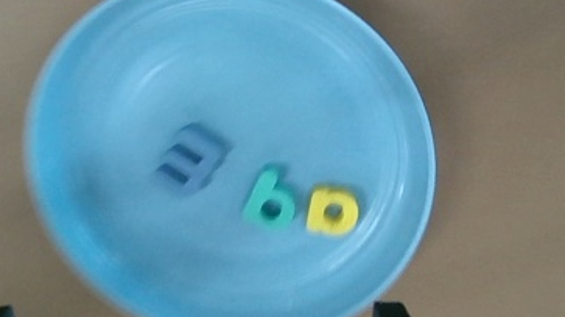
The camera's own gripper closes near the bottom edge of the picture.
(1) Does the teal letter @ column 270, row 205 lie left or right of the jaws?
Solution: Pretty sure it's right.
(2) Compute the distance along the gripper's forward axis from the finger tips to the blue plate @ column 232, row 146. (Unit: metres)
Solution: Around 0.145 metres to go.
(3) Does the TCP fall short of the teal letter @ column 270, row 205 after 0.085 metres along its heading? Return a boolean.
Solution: true
